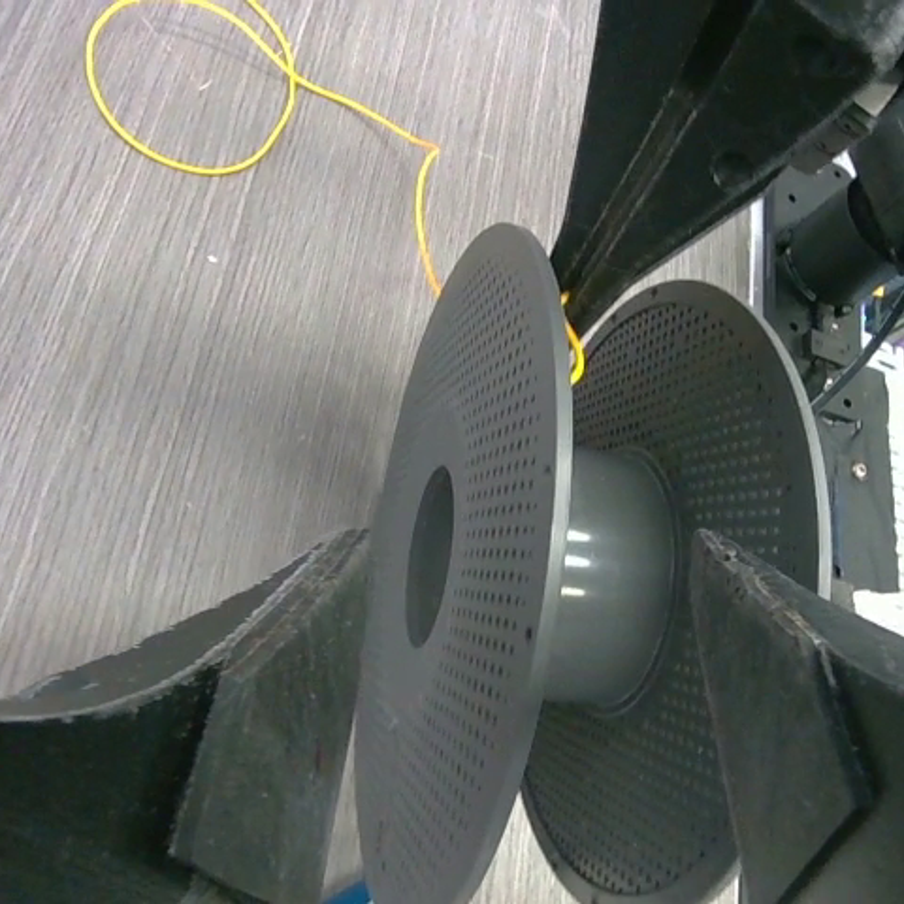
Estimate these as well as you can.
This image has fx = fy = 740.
Of the dark grey perforated spool at pixel 690,385 and the perforated flange at pixel 473,507, the fingers are closer to the perforated flange.
